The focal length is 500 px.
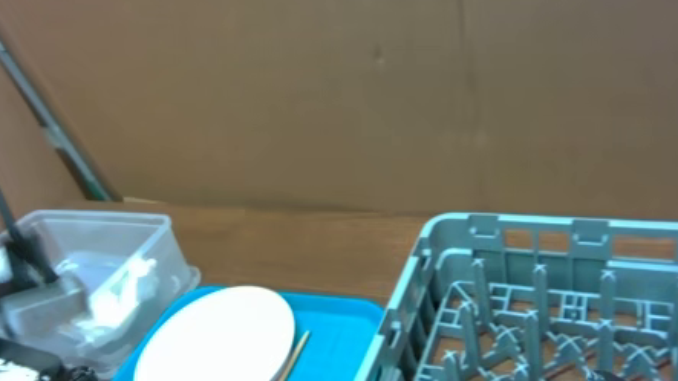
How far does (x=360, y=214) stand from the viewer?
71.9 cm

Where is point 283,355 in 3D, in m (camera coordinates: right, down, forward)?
(-0.057, 0.170, 0.502)

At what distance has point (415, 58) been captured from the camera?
21.79 inches

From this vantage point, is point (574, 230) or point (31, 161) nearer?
point (574, 230)

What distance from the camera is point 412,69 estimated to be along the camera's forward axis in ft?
1.844

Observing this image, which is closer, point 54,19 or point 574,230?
point 574,230

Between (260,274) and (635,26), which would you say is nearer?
(635,26)

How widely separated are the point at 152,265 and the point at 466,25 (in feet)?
1.509

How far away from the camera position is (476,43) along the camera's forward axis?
1.702 feet

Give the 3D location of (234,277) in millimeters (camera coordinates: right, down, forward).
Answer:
(-142, 120, 676)

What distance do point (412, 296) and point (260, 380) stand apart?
17.8cm

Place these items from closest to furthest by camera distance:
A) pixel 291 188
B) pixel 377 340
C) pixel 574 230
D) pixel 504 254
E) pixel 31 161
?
pixel 377 340 → pixel 574 230 → pixel 504 254 → pixel 291 188 → pixel 31 161

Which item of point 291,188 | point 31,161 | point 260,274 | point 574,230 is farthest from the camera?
point 31,161

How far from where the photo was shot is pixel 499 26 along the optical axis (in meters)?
0.500

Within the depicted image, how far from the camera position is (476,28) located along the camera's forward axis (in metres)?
0.510

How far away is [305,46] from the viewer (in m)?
0.601

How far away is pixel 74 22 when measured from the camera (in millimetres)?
749

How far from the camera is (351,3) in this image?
0.547m

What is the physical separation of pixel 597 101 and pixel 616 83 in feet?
0.078

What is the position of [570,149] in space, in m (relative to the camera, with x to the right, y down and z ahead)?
(0.250, -0.044, 0.539)

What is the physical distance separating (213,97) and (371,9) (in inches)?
11.03

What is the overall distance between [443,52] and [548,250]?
232 mm

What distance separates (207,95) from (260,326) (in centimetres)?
35.0
